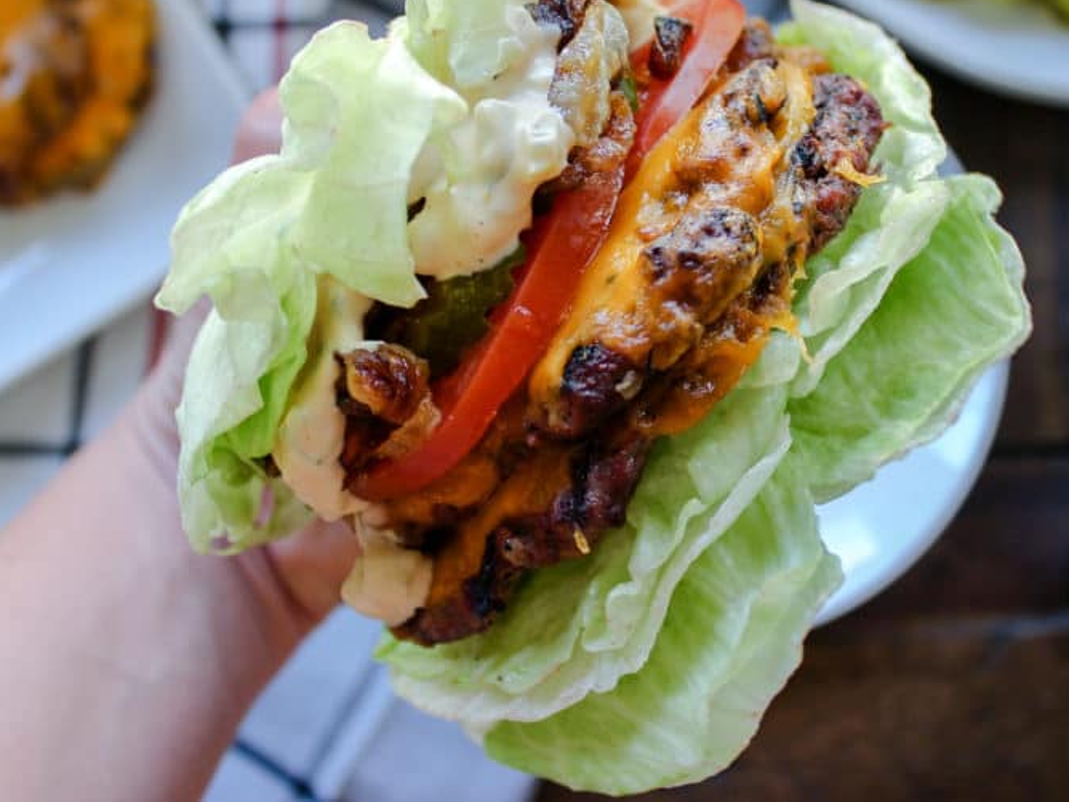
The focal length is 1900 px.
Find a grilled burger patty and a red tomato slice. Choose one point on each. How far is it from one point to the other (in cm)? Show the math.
Grilled burger patty: at (629, 322), depth ≈ 25.7 cm
Red tomato slice: at (557, 256), depth ≈ 26.4 cm
Offset in the image plane ≈ 1.3 cm
Depth offset = 26.4 - 25.7 = 0.7 cm
Total distance = √(offset in the image plane² + depth offset²) = √(1.3² + 0.7²) = 1.5 cm
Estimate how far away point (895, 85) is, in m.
0.302
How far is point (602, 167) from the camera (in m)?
0.266
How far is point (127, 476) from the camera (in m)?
0.342
